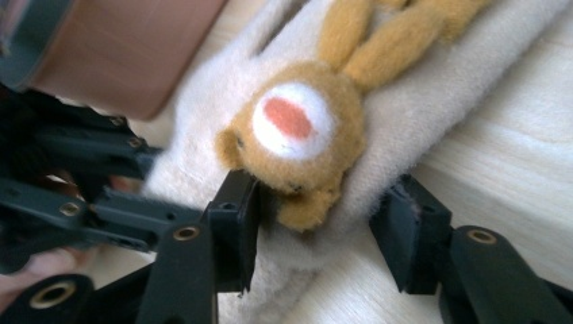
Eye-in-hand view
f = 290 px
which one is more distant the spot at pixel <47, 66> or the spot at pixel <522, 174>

the spot at pixel <47, 66>

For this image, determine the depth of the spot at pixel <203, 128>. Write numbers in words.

twelve centimetres

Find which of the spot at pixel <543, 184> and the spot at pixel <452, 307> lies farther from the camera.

the spot at pixel <543, 184>

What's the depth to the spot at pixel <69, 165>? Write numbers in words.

fifteen centimetres

